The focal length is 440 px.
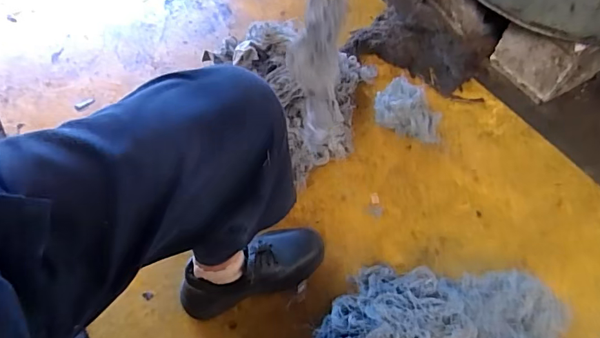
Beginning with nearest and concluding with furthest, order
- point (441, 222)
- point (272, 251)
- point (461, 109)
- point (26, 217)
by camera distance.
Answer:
point (26, 217), point (272, 251), point (441, 222), point (461, 109)

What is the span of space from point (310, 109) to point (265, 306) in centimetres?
35.6

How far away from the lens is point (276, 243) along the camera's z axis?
805mm

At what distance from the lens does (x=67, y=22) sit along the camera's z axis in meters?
1.158

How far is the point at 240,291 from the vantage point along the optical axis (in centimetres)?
74.4

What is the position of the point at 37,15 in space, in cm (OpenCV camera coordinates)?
(-68.7, -40.3, 116.0)

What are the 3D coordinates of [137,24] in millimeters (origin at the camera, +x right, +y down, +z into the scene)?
(-429, -382, 1166)

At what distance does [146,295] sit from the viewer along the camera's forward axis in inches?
31.11

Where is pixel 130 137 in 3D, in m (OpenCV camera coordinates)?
(-0.151, -0.028, 0.395)

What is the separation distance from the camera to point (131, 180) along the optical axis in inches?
15.41

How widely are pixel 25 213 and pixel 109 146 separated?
88 millimetres

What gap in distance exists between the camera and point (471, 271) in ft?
2.771

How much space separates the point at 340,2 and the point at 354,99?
0.418m

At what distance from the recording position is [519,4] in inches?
36.72

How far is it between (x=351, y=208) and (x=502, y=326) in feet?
1.121

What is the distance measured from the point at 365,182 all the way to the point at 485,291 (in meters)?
0.309

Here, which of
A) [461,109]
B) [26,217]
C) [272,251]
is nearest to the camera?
[26,217]

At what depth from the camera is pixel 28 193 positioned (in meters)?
0.384

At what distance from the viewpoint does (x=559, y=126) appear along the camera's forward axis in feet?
3.453

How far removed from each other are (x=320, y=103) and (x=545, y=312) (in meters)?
0.509

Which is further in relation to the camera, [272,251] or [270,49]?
[270,49]

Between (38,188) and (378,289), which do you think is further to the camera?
(378,289)

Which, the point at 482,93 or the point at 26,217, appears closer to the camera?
the point at 26,217
